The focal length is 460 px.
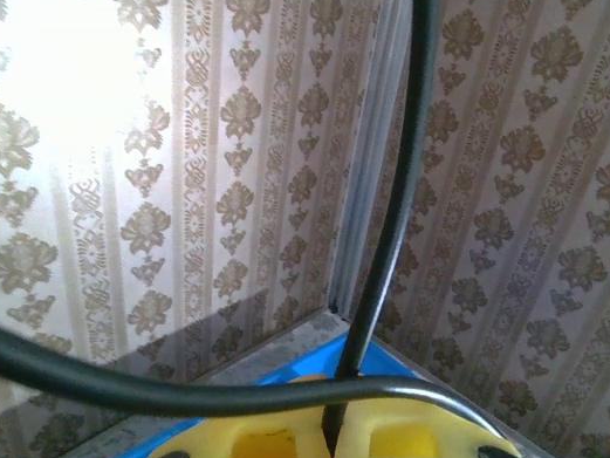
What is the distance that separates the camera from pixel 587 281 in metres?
0.646

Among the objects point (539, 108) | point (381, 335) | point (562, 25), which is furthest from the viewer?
point (381, 335)

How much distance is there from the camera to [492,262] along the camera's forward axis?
74.4cm

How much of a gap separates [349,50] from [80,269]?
50.1 cm

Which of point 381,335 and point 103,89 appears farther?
point 381,335

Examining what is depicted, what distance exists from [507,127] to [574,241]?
0.195m

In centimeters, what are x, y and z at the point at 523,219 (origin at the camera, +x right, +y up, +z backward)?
(33.9, 1.4, -68.9)

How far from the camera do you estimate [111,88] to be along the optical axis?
19.03 inches

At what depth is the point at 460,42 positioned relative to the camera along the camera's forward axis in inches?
27.00

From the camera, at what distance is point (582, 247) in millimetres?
639

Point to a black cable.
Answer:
[397,219]

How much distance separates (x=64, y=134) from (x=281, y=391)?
486mm

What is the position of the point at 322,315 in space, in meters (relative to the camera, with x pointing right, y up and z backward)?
(0.038, -0.182, -0.960)

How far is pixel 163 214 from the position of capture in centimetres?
59.9

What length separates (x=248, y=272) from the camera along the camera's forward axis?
2.535 feet

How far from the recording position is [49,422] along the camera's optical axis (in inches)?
23.68

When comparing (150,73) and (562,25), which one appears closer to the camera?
(150,73)

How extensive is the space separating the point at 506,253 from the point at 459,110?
24.2cm
